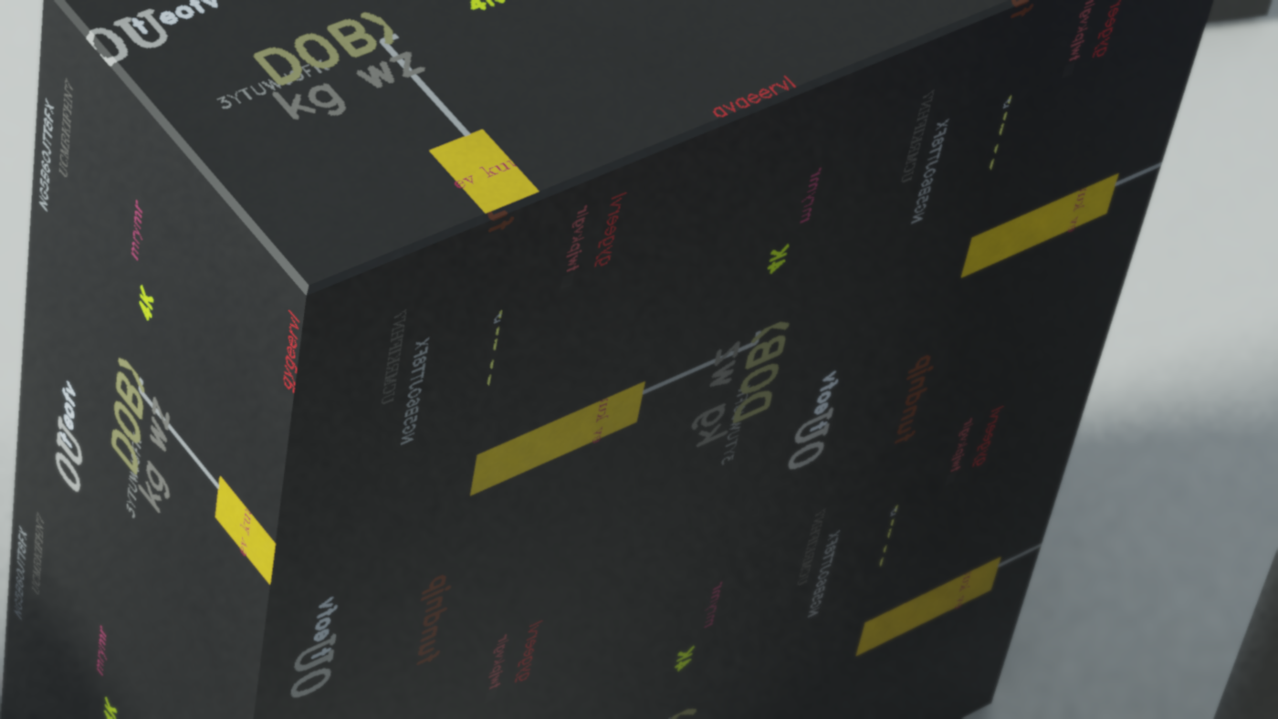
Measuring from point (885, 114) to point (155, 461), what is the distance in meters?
0.113

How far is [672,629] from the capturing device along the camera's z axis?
0.686 meters

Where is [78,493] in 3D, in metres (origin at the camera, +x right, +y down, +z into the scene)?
(-0.082, 0.020, 0.651)

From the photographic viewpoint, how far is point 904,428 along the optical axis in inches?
27.09

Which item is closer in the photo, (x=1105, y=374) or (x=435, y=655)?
(x=435, y=655)

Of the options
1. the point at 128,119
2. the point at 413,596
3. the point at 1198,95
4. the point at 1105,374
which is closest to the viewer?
the point at 128,119

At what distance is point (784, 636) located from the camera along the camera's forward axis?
711 mm

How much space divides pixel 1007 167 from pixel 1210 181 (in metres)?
0.233

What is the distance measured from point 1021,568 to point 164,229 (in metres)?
0.207

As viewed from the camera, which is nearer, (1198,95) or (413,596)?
(413,596)

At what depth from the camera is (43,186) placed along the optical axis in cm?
62.2

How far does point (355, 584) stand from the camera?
2.035ft

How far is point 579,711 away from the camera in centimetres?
68.6

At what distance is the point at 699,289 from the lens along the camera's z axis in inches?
24.54

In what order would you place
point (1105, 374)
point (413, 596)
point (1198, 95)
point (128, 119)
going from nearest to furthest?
point (128, 119), point (413, 596), point (1105, 374), point (1198, 95)

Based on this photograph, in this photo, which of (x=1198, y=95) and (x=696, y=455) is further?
(x=1198, y=95)

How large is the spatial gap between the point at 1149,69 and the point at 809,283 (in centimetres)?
6.3

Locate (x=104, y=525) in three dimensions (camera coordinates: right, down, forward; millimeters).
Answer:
(-78, 24, 647)

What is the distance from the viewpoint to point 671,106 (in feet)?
1.963

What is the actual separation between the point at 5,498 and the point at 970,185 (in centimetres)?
21.0

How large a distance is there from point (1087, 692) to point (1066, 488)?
0.157 feet

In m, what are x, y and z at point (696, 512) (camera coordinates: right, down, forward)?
(0.009, 0.023, 0.666)

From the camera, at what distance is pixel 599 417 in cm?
63.0
